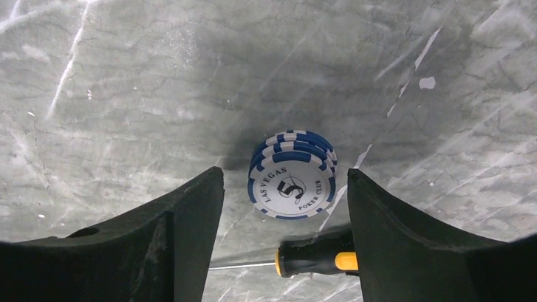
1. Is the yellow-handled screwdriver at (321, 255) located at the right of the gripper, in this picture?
yes
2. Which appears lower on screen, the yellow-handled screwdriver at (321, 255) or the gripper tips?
the yellow-handled screwdriver at (321, 255)
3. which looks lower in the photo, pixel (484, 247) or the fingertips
pixel (484, 247)
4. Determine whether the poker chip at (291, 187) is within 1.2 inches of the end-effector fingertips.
yes
